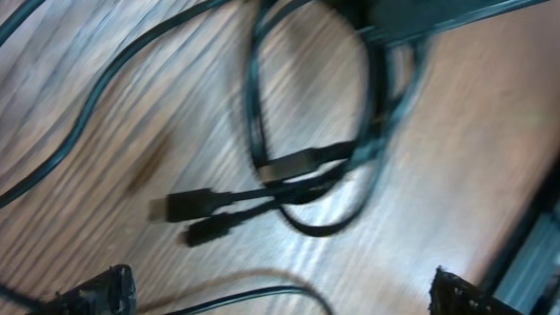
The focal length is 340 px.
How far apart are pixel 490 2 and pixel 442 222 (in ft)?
0.714

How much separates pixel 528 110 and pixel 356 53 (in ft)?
0.635

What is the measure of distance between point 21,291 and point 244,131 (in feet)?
0.475

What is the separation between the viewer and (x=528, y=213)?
329mm

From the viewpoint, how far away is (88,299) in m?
0.074

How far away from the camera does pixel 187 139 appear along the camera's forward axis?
0.196 m

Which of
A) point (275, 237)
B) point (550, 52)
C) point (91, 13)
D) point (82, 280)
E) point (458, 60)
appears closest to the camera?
point (91, 13)

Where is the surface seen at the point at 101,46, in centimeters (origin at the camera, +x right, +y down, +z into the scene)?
(-8.8, -5.5, 17.2)

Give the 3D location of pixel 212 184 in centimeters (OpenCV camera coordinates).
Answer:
(-4.1, 1.6, 20.6)

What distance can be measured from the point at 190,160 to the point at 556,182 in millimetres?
345

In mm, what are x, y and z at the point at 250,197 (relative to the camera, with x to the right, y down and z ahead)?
(-19, 25, 216)

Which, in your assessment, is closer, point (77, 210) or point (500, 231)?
point (77, 210)

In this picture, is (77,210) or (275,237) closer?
(77,210)

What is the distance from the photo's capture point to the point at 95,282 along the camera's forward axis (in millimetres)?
80

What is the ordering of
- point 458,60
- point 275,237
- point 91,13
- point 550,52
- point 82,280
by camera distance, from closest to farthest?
point 91,13
point 82,280
point 275,237
point 458,60
point 550,52

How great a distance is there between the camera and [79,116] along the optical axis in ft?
0.569

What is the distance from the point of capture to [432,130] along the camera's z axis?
264 millimetres

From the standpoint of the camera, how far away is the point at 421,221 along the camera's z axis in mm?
278

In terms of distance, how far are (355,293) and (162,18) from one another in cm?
23.2

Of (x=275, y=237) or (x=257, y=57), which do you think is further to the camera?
(x=275, y=237)

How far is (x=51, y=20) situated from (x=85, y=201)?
90mm

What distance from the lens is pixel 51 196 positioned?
0.575ft

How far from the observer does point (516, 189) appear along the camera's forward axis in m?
0.318
